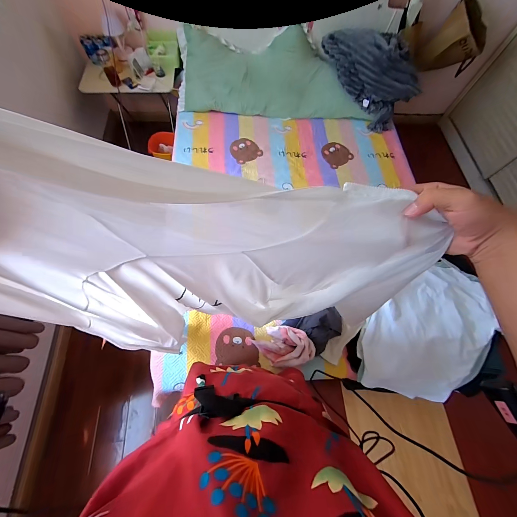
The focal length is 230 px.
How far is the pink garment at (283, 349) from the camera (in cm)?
97.5
